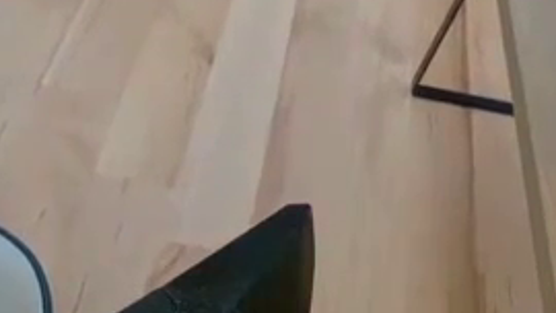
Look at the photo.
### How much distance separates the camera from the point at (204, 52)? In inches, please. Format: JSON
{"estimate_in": 18.4}

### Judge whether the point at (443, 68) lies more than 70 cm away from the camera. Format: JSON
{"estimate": false}

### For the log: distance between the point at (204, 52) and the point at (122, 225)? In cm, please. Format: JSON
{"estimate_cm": 13.7}

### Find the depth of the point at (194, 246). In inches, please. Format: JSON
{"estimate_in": 15.3}

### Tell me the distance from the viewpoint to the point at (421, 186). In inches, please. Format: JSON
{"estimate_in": 17.0}

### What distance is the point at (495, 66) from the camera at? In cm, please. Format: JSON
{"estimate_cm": 50.7}

